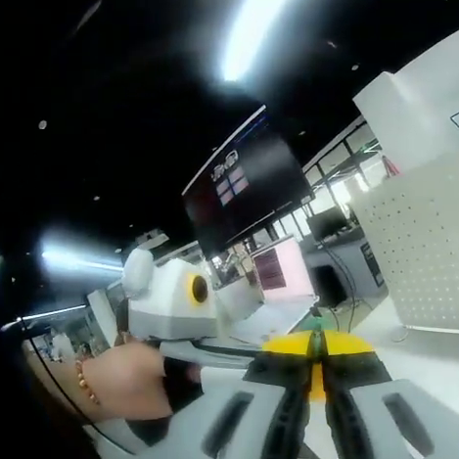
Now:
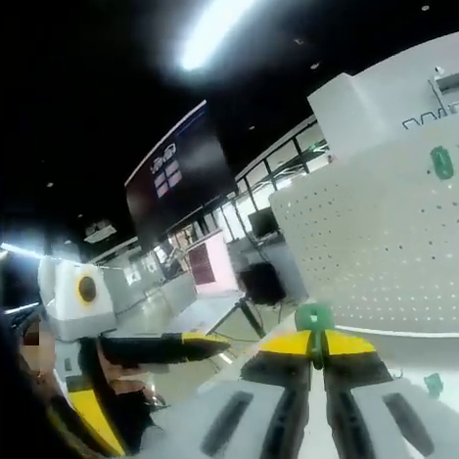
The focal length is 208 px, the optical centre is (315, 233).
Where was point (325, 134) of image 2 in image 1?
[376, 135]
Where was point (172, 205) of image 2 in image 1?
[238, 211]
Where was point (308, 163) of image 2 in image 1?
[361, 165]
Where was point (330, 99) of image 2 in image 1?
[375, 99]
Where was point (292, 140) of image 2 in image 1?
[342, 142]
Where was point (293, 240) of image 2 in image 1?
[376, 243]
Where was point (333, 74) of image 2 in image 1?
[374, 74]
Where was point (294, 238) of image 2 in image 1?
[377, 241]
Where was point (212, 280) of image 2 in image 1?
[283, 285]
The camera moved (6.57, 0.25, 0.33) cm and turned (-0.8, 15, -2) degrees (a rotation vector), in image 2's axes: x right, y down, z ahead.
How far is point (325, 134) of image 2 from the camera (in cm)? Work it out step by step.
Same point in image 1: (376, 135)
Lens distortion: too large to triangulate
Depth by eye ≈ 276.7 cm
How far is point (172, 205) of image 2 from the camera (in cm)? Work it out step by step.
Same point in image 1: (238, 211)
Lens distortion: too large to triangulate
Depth by eye ≈ 59.4 cm
